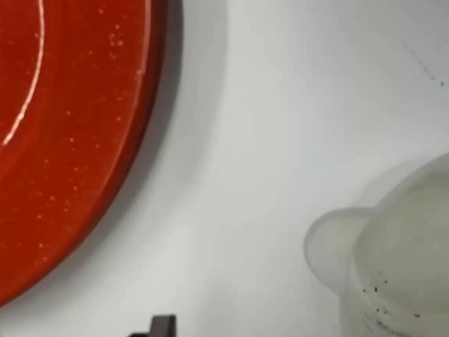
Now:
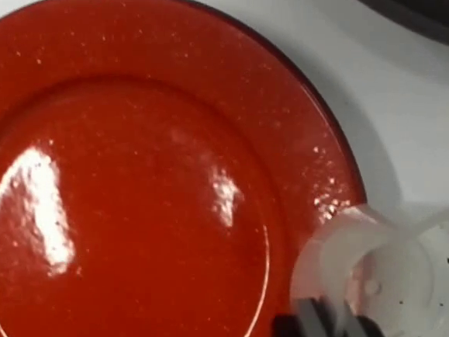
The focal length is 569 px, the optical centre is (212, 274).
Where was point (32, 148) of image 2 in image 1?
out of view
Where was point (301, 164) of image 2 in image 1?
out of view
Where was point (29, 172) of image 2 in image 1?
out of view
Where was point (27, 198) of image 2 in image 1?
out of view
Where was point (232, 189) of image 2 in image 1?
out of view
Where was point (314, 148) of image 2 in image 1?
out of view
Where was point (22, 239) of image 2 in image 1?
out of view
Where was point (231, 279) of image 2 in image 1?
out of view
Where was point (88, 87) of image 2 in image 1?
out of view
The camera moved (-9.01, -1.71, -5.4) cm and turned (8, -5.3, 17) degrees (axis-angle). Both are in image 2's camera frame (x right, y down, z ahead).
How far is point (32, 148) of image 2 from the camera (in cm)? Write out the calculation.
In image 1: out of view, so can't triangulate
Depth ≈ 30.3 cm
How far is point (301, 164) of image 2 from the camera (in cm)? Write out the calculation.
In image 1: out of view, so can't triangulate
Depth ≈ 26.4 cm
